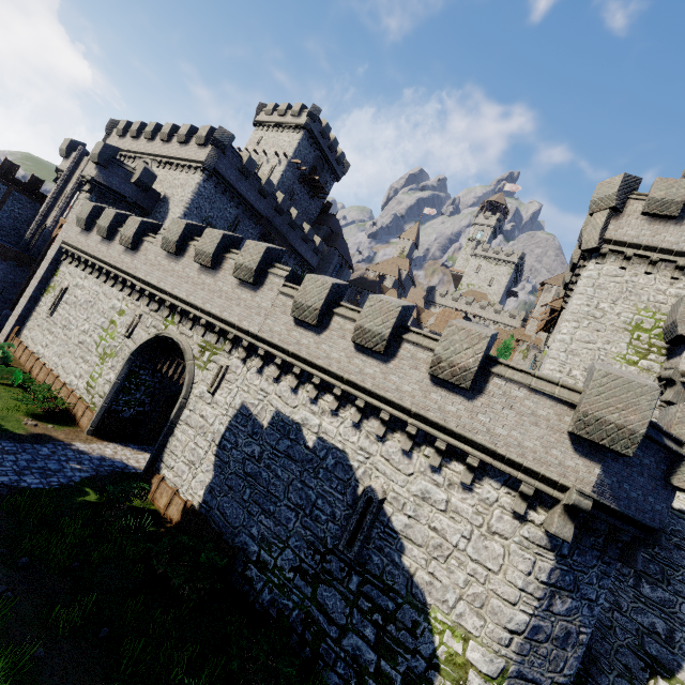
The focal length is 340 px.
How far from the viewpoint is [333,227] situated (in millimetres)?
53531

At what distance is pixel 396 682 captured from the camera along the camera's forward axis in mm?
9617

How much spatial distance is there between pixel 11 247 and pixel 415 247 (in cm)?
6508

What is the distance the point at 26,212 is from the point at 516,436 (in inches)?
1786

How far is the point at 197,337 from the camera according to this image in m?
16.7

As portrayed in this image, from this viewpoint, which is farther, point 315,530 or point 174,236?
point 174,236

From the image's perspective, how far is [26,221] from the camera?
110 feet

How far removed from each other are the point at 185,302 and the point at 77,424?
29.5 ft

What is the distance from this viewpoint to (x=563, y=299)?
24.4 meters

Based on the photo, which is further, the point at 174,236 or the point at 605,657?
the point at 174,236

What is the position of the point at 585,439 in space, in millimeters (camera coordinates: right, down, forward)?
(6282, 2499, 8836)

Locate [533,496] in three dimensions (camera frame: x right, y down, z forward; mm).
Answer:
(5338, 4292, 9570)

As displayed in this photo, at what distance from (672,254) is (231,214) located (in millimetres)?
33707

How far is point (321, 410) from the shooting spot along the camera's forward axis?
42.4 feet

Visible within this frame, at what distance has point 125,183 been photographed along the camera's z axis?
3058 centimetres

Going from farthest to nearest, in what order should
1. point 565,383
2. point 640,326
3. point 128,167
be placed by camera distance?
point 128,167, point 640,326, point 565,383

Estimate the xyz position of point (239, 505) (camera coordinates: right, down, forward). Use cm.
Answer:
(-398, 628, 1319)

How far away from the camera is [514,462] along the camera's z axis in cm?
955

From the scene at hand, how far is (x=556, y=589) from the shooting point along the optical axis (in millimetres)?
9234

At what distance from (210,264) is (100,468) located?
10.5m

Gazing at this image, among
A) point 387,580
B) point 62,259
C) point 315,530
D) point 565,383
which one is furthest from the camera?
point 62,259

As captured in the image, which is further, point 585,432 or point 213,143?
point 213,143

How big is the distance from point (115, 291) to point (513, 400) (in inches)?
868
